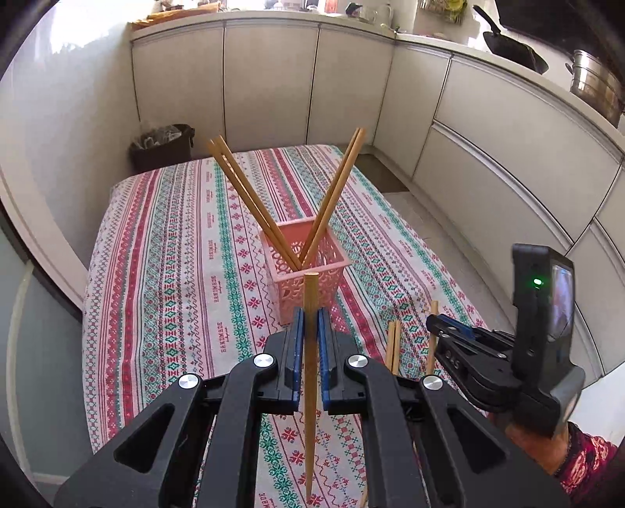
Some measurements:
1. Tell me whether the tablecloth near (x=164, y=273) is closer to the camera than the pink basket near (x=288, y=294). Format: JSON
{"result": false}
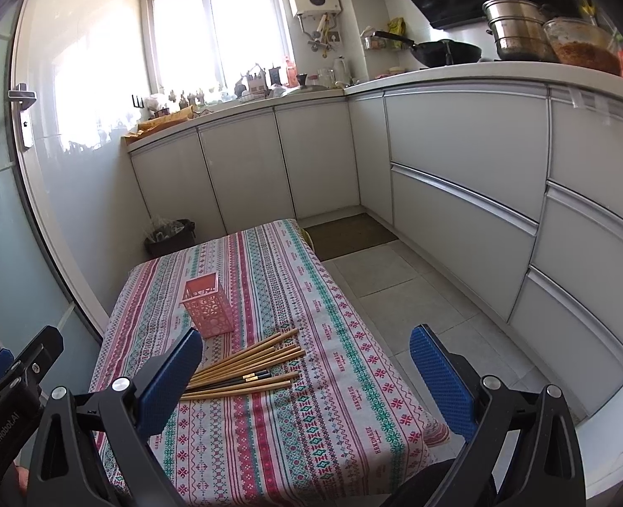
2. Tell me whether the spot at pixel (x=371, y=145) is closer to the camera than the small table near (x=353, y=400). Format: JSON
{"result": false}
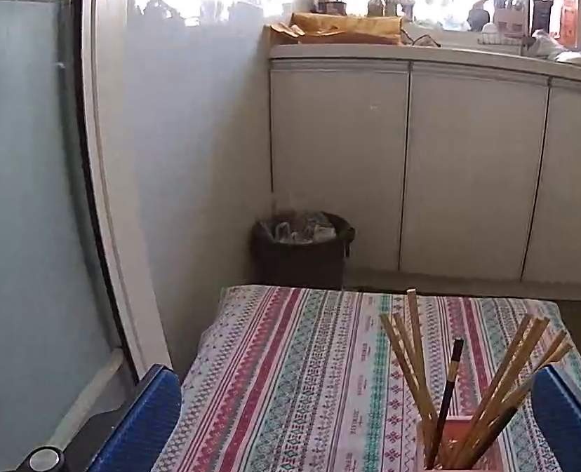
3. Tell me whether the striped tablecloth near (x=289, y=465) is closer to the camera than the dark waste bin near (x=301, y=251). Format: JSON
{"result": true}
